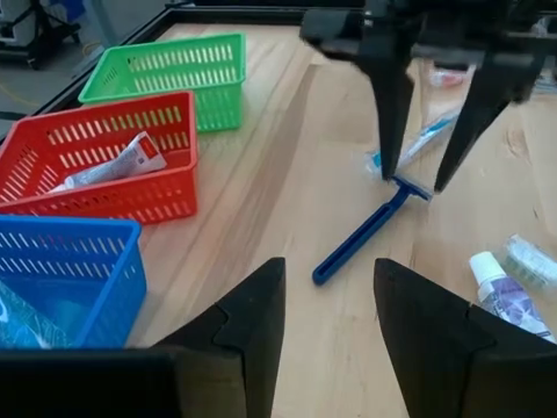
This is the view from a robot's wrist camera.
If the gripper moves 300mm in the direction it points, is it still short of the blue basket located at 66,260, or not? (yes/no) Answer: No
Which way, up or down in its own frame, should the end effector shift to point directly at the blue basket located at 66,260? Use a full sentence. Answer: For pointing at the blue basket located at 66,260, the required vertical shift in the tool frame is down.
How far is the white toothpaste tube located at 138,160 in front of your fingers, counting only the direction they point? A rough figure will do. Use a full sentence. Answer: For the fingertips to be even with the white toothpaste tube located at 138,160, the arm must advance 23cm.
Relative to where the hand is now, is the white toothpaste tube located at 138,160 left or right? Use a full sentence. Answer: The white toothpaste tube located at 138,160 is positioned to the gripper's left.
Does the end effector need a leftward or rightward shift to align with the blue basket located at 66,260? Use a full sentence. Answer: The blue basket located at 66,260 is positioned to the gripper's left.
